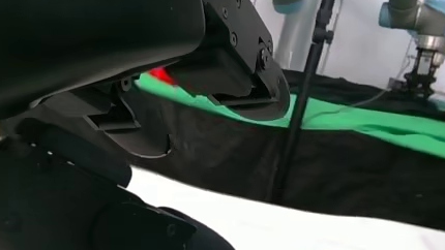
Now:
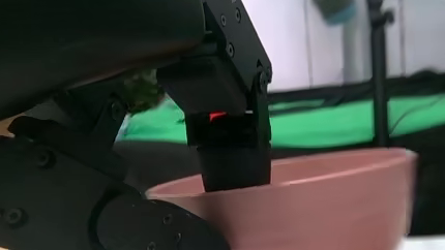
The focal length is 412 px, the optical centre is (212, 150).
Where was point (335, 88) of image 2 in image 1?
hidden
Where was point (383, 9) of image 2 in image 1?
[327, 28]
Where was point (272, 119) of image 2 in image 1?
hidden
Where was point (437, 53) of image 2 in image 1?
[353, 62]
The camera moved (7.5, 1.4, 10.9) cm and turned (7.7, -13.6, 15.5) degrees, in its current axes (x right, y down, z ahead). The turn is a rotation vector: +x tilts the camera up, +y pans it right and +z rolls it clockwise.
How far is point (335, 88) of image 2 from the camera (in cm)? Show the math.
In image 1: hidden, so can't triangulate
Depth: about 112.2 cm
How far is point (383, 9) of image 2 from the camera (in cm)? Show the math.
In image 1: (327, 28)
Lens distortion: small
Corrected for the turn = (327, 28) rotated by (-7.7, 13.6, -15.5) degrees = (401, 37)
Disparity in y = 37 - 9 = 28 px
Pixels from centre = 37 - 150 = -113 px
Depth = (focal length * move down - pixels from centre * move ahead) / disparity = (412 * 1.4 - (-113) * 10.9) / 28 = (576.8 - (-1231.7)) / 28 = 1808.5 / 28 = 64.6 cm
